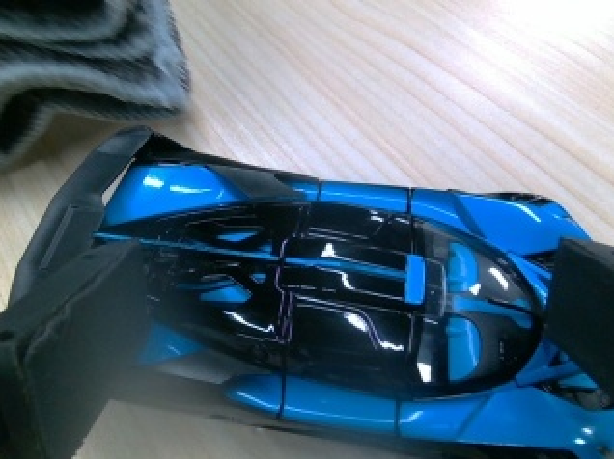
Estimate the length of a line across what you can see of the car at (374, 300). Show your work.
Physical span ≈ 6.2 cm
Edge pixels: (354, 430), (392, 187)
Span in the image = sqrt((392 - 354)^2 + (430 - 187)^2) = 246 px
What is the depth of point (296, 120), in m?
0.16
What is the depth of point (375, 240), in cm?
9.6
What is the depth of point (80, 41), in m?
0.13
